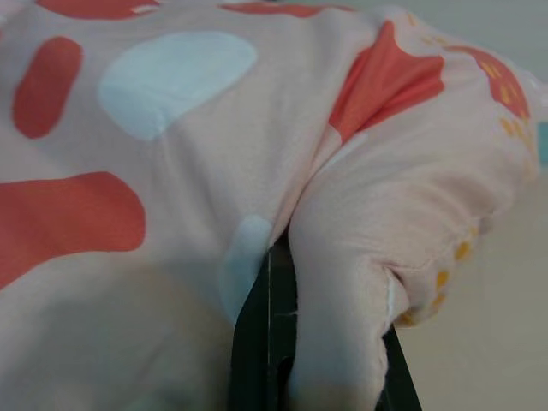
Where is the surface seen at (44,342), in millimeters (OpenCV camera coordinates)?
(-56, 34, 85)

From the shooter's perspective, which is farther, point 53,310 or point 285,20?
point 285,20

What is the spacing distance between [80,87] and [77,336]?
0.245 ft

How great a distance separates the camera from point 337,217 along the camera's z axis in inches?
3.10

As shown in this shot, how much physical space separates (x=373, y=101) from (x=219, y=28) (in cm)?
6.0

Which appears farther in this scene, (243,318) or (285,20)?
(285,20)

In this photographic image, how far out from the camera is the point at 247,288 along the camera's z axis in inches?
3.59

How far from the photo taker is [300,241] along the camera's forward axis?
0.262 ft

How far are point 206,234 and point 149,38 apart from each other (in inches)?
2.83

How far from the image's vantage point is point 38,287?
89 millimetres

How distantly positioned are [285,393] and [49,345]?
0.06 m

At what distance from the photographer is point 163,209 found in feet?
0.33

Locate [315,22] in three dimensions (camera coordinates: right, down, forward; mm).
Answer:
(16, -70, 136)

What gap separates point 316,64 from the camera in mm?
118

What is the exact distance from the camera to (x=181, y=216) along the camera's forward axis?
9.8 centimetres

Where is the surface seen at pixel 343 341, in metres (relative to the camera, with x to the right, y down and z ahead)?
(0.012, 0.023, 0.059)

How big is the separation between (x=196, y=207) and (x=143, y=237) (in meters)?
0.02

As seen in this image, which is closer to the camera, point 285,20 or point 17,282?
point 17,282

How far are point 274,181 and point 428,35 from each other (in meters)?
0.11

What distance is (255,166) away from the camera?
9.8cm

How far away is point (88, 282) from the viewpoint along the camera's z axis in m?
0.09
